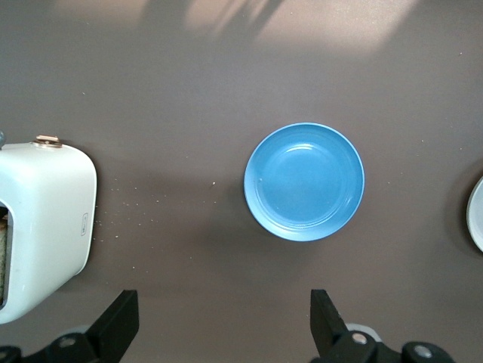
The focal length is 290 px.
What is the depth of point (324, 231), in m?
0.498
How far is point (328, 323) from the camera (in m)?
0.116
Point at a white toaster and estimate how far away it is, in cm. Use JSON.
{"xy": [41, 226], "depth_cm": 36.2}
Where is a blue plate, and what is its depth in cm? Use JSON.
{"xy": [304, 182], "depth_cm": 49.9}
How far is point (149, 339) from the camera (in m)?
0.555
